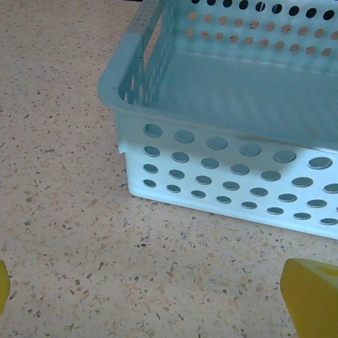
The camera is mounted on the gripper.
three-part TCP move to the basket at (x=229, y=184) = 1.8in to the right / 0.0in up / 2.4in forward
